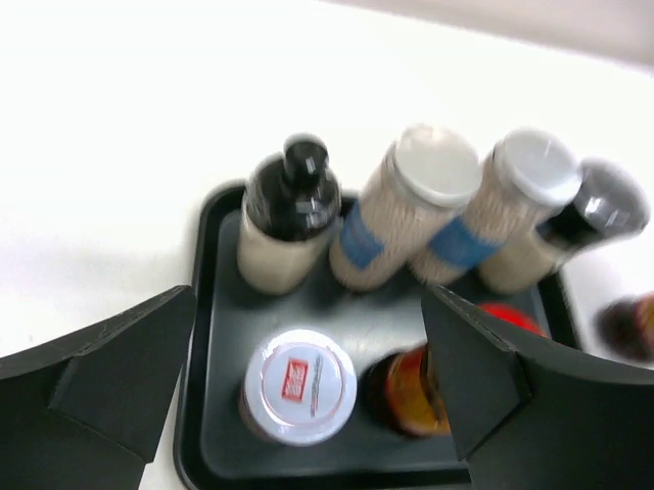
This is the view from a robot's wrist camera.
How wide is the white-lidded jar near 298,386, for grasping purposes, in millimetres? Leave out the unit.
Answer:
61
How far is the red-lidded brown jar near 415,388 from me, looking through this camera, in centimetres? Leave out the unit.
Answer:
23.9
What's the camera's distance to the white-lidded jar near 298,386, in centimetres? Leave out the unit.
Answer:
21.3
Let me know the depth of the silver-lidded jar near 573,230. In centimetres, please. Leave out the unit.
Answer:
28.8
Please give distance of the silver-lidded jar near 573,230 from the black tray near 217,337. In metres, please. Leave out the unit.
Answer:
0.277
